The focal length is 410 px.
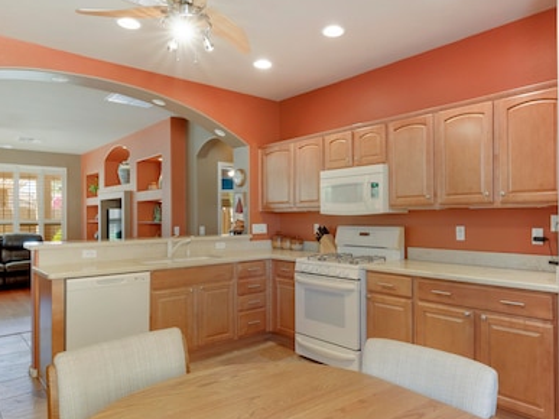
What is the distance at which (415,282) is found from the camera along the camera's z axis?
285 centimetres

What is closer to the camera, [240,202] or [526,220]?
[526,220]

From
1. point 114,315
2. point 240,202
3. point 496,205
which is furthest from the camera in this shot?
point 240,202

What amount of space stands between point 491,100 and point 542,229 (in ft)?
3.11

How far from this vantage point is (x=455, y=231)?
3270 millimetres

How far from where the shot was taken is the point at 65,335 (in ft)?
9.92

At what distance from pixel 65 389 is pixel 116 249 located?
9.64 ft

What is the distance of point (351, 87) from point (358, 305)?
7.33 ft

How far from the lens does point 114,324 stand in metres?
3.24

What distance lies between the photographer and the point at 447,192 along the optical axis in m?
3.01

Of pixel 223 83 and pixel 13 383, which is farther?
pixel 223 83

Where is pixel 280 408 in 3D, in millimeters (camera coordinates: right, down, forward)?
(6, 553, 1106)

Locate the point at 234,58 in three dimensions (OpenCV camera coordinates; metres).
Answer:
(-0.37, -1.28, 3.70)

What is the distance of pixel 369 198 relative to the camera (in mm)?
3503

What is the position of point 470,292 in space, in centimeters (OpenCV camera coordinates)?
(121, 53, 251)

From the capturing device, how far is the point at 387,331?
300 cm

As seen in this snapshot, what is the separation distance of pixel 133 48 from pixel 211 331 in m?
2.48

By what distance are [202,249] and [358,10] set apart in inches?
106

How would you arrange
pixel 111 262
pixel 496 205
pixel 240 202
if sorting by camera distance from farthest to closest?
pixel 240 202
pixel 111 262
pixel 496 205

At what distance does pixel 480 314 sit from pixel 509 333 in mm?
198

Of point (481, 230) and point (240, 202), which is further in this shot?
point (240, 202)

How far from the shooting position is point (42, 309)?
10.5ft

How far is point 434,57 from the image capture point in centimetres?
348
